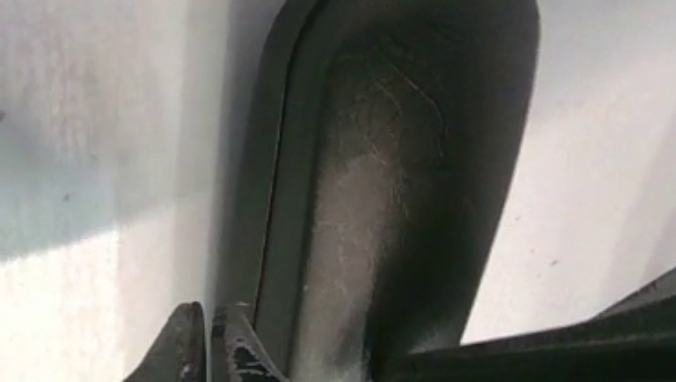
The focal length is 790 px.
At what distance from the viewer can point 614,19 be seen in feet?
0.855

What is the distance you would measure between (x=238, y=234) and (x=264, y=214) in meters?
0.013

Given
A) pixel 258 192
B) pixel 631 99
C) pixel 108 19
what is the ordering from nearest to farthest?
1. pixel 108 19
2. pixel 258 192
3. pixel 631 99

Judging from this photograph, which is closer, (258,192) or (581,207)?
(258,192)

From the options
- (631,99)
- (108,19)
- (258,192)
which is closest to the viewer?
(108,19)

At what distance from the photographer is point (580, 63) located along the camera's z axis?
25.9cm

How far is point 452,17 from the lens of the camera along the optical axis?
0.154 m

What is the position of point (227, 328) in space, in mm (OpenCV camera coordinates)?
(-18, 22, 125)

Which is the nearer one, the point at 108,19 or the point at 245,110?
the point at 108,19

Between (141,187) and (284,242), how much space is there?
0.031 meters

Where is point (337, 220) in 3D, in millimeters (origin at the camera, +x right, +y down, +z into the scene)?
(-1, 6, 158)

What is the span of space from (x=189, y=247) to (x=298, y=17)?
5.9 centimetres

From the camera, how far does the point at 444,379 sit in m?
0.171

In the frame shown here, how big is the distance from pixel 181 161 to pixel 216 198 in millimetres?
16

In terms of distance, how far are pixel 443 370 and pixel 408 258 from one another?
0.025 meters

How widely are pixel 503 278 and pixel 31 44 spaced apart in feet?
0.706

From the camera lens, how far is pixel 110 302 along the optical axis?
0.539ft

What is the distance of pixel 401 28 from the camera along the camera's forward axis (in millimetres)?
148

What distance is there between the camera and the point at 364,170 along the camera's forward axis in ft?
0.517

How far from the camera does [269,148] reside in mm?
151

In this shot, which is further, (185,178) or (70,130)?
(185,178)

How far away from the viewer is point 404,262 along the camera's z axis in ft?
0.582

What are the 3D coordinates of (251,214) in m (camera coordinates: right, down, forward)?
(-0.018, 0.005, 0.162)
